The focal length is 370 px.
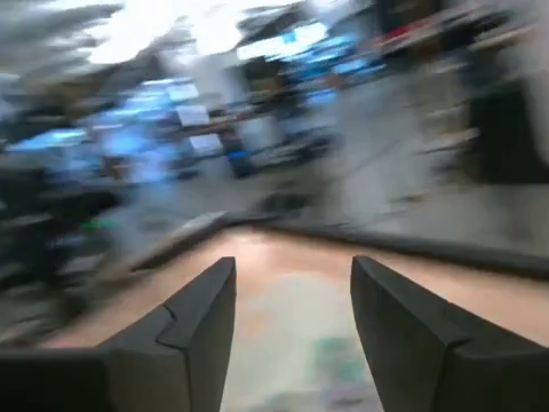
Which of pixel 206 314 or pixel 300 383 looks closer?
pixel 206 314

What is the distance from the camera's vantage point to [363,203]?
112.80 inches

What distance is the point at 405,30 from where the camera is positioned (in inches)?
103.32

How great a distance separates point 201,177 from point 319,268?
3.658 meters

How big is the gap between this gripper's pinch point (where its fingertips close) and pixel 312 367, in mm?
275

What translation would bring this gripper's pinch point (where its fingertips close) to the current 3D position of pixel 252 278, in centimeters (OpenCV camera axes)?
(-4.2, 9.4, 46.7)

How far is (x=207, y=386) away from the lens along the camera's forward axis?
0.070 metres

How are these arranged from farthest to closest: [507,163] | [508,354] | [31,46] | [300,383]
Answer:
[31,46] > [507,163] > [300,383] > [508,354]

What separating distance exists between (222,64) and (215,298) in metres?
4.047

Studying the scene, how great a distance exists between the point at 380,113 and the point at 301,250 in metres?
3.156

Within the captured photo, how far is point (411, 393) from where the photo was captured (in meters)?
0.073

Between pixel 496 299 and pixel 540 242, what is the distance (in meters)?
1.765

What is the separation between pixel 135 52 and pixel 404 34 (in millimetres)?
2593

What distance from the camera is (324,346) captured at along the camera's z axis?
36.4cm

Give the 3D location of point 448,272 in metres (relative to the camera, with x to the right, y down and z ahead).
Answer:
(0.194, 0.075, 0.419)

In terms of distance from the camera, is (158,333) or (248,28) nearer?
(158,333)

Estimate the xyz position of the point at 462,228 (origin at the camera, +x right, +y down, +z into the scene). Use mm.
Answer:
(1054, 126, 2111)

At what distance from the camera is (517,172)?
6.925 ft

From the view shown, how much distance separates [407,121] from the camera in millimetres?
3162

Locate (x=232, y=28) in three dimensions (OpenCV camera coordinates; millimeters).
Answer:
(-423, -1789, 3724)

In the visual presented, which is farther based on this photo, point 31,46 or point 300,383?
point 31,46

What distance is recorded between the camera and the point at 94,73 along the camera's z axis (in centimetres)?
369.7

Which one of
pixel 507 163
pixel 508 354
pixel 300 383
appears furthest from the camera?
pixel 507 163

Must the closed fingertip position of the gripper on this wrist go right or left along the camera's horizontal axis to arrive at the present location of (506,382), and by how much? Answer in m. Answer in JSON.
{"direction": "right", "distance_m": 0.024}

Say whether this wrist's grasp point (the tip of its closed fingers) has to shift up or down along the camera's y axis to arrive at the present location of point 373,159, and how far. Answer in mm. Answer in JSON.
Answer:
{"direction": "up", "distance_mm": 411}

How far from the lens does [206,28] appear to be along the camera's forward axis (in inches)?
146.77

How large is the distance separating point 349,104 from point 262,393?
3.629m
